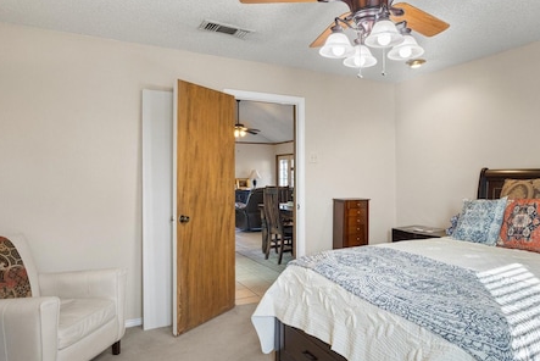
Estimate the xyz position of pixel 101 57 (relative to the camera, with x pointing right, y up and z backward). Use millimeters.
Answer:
(-1452, 1073, -3551)

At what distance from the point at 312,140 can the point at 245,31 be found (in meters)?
1.60

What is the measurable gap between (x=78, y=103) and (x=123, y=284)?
1617 millimetres

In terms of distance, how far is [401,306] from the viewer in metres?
1.63

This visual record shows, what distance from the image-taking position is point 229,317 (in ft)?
12.1

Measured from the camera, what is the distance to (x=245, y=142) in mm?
11909

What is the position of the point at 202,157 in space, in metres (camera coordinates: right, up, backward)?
(-0.60, 0.21, -3.59)

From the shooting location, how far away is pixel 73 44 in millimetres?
3467

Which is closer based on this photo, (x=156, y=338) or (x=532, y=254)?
(x=532, y=254)

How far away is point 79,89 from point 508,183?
12.7 feet

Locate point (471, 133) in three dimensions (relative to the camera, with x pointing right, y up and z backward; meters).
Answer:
(2.15, 0.50, -3.84)

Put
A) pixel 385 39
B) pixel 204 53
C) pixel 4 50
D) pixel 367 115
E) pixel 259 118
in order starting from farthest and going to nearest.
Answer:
pixel 259 118 → pixel 367 115 → pixel 204 53 → pixel 4 50 → pixel 385 39

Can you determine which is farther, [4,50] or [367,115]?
[367,115]

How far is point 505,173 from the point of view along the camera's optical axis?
11.1ft

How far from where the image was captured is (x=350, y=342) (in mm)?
1815

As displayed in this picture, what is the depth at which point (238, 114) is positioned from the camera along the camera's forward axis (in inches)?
375

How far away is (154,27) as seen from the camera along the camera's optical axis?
327 centimetres

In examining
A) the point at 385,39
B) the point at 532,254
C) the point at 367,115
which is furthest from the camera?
the point at 367,115

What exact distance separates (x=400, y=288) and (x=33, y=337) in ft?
6.61

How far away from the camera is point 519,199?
292cm

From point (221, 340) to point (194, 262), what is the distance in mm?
711

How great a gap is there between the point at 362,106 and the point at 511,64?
176 cm
